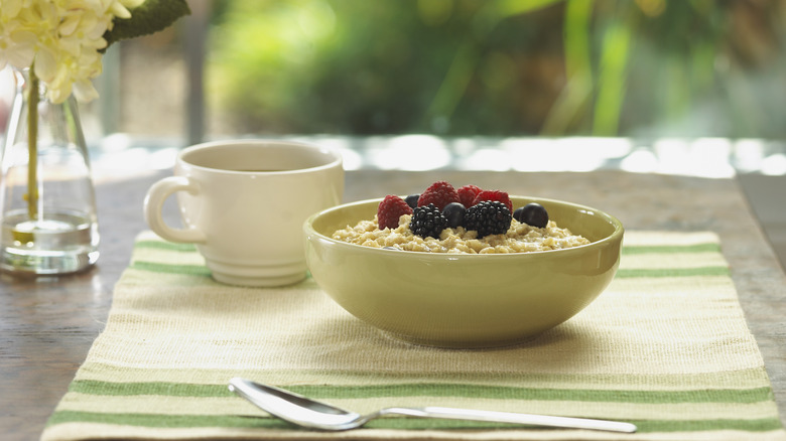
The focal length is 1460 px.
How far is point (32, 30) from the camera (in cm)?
78.6
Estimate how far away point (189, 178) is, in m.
0.84
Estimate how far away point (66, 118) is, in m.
0.87
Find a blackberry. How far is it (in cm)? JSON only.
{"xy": [488, 217], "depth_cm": 74.3}
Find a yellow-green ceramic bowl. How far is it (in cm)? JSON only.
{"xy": [465, 281], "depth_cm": 70.6}
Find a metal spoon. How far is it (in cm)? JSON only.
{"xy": [353, 420], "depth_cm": 64.0}
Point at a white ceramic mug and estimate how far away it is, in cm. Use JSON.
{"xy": [249, 206], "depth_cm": 83.7}
